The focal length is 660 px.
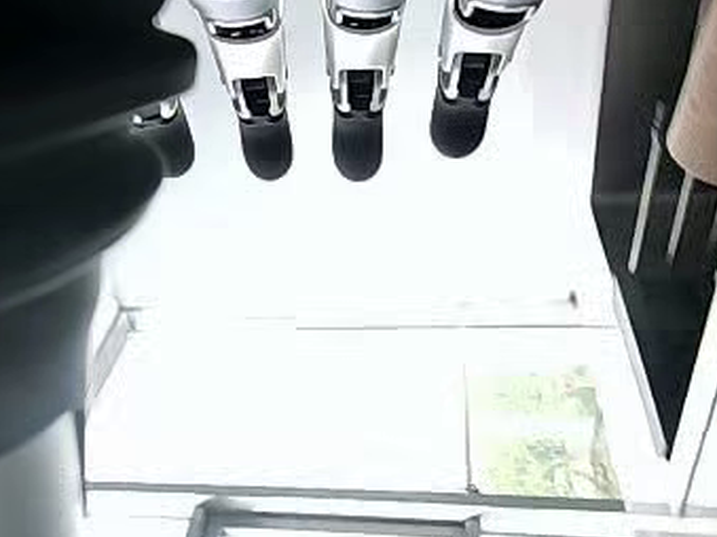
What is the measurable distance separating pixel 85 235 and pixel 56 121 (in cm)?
1.0

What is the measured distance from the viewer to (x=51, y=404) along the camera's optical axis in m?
0.060

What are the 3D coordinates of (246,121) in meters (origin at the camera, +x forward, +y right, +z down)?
(0.175, -0.030, -0.039)

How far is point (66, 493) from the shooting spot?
6.6cm

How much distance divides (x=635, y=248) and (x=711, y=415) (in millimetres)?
243

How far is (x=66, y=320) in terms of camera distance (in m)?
0.060

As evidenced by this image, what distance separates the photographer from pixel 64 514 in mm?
66

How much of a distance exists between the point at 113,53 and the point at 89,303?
2.4 cm

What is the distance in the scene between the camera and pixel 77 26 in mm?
52

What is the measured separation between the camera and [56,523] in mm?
65

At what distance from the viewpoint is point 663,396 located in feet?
1.828

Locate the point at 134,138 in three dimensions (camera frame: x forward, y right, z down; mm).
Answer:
(62, -21, -12)

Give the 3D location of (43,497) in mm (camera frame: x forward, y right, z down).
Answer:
(62, -29, 21)

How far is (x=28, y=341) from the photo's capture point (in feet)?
0.185

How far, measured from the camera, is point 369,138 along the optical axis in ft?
0.593
